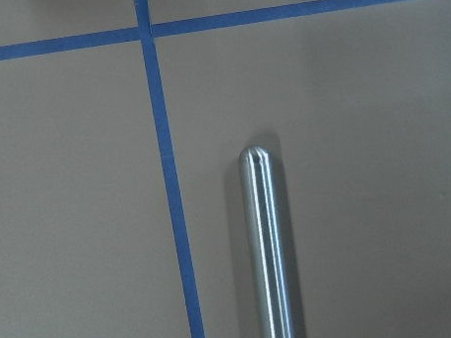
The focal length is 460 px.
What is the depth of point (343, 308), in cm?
35.5
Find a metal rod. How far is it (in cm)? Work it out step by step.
Position in the image: (256, 168)
Edge pixels: (253, 269), (282, 265)
Apparent size = sqrt((282 - 253)^2 + (269 - 265)^2) = 29 px
True size: about 2.2 cm
Depth = focal length * true size / apparent size = 460 * 2.2 / 29 = 34.9 cm
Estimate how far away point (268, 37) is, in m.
0.348
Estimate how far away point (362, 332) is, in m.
0.356
